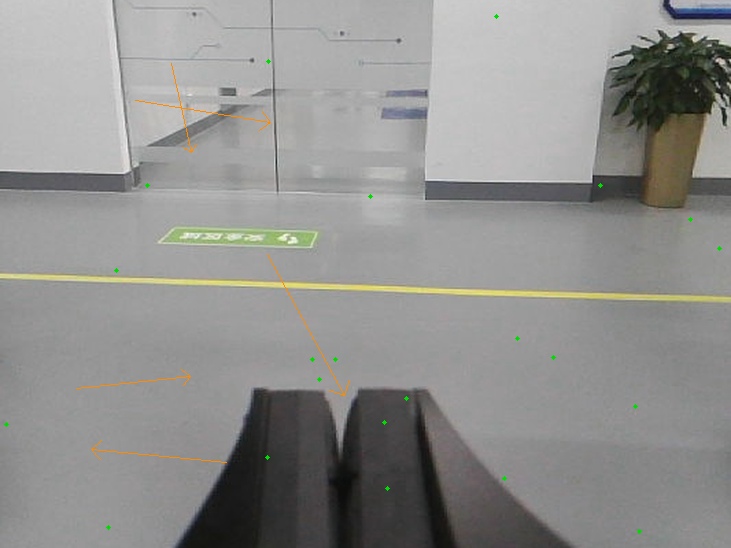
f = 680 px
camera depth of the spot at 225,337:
2.19 metres
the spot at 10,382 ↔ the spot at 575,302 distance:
1.87 metres
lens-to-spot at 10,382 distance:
1.91 metres
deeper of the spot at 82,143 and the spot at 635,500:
the spot at 82,143
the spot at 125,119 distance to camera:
3.89 metres
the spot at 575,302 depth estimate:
2.50 metres
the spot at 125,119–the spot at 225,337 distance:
2.24 metres
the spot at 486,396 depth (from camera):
1.89 metres
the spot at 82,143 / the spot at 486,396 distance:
3.01 metres
